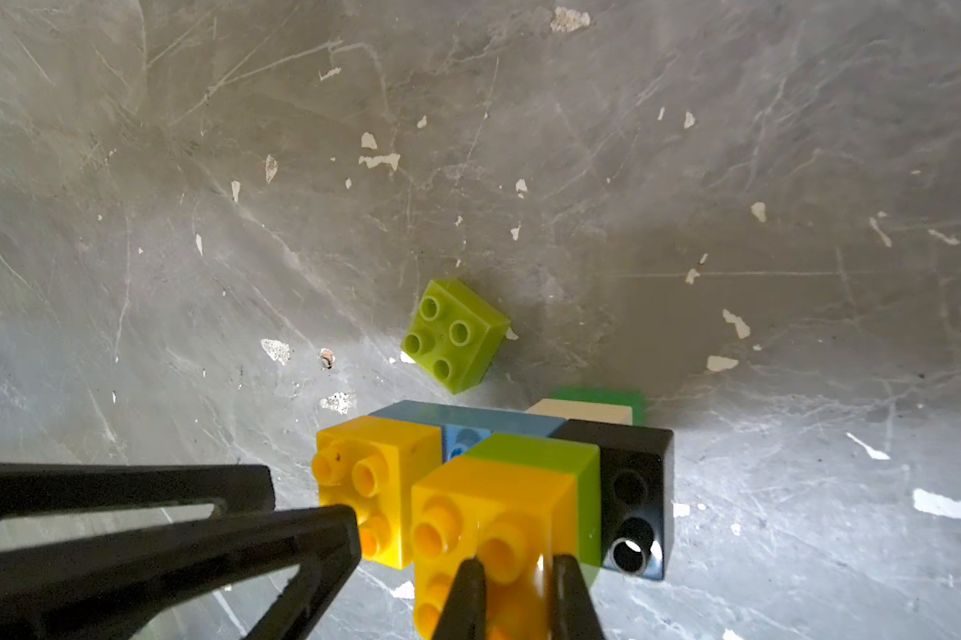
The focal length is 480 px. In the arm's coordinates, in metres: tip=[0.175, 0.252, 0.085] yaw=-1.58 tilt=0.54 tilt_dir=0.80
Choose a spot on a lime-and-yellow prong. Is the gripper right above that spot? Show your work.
Lime-and-yellow prong: pixel (498, 532)
Where the gripper would land: (515, 581)
Offset right in the picture ≈ 0.001 m
Offset up in the picture ≈ 0.016 m
Picture right, in the arm's axes = (cos(yaw), sin(yaw)) = (cos(-1.58), sin(-1.58)) = (-0.009, -1.000)
Picture up, in the arm's axes = (-sin(yaw), cos(yaw)) = (1.000, -0.009)
Move = offset right × picture right + offset up × picture up = 0.001 × (-0.009, -1.000) + 0.016 × (1.000, -0.009) = (0.016, -0.001) m
New position = tip + move = (0.175, 0.252) + (0.016, -0.001) = (0.191, 0.251) m
Distance to move = √(0.016² + (-0.001)²) = 0.016 m
Lined up (within 0.02 m)? 0.016 < 0.02, so yes
